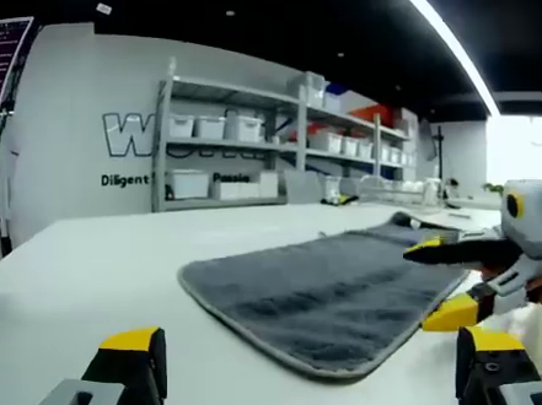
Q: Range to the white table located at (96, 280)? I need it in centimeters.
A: Roughly 30.9 centimeters.
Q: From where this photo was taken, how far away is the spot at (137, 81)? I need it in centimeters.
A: Around 238.7 centimeters.
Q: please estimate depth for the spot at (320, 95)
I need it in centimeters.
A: Approximately 308.8 centimeters.
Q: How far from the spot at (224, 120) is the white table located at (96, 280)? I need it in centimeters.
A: roughly 241.1 centimeters
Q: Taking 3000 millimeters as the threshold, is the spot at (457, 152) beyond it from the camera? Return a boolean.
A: True
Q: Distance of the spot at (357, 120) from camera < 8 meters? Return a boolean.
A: True
